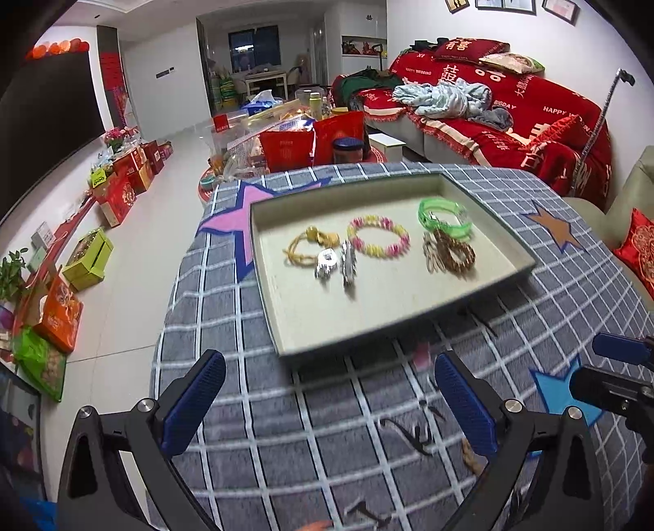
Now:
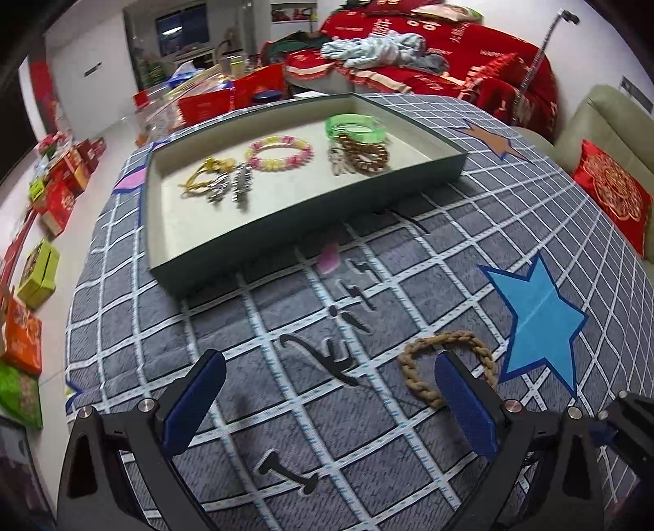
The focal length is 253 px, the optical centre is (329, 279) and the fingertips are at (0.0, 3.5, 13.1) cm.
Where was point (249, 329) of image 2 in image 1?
[357, 409]
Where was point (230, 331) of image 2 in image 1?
[340, 408]
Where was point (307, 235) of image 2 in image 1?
[405, 332]
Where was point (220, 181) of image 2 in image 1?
[325, 257]
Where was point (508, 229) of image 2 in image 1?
[558, 333]
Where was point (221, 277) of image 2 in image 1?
[331, 360]
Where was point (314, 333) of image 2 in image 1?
[407, 419]
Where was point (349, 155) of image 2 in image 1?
[441, 250]
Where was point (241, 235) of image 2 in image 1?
[359, 338]
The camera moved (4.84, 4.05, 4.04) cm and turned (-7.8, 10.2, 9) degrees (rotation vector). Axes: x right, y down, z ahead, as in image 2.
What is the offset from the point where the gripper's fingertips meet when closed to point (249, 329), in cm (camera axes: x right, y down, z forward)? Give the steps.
Same point in image 1: (357, 409)
Lens distortion: too large to triangulate
Estimated depth ≈ 14.0 cm
Right of the camera ≈ -4.7 cm
Down from the camera ≈ 2.9 cm
From the fingertips = (right, down, depth) − fingertips = (-4.7, 2.9, 14.0) − (0.0, 3.5, 13.1) = (-4.7, -0.6, 0.9) cm
Between the fingers? maybe
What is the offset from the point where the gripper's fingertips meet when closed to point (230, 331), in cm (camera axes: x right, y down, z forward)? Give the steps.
Same point in image 1: (340, 408)
Lens distortion: too large to triangulate
Estimated depth ≈ 13.9 cm
Right of the camera ≈ -5.9 cm
Down from the camera ≈ 3.0 cm
From the fingertips = (right, down, depth) − fingertips = (-5.9, 3.0, 13.9) − (0.0, 3.5, 13.1) = (-5.9, -0.5, 0.8) cm
Between the fingers? no
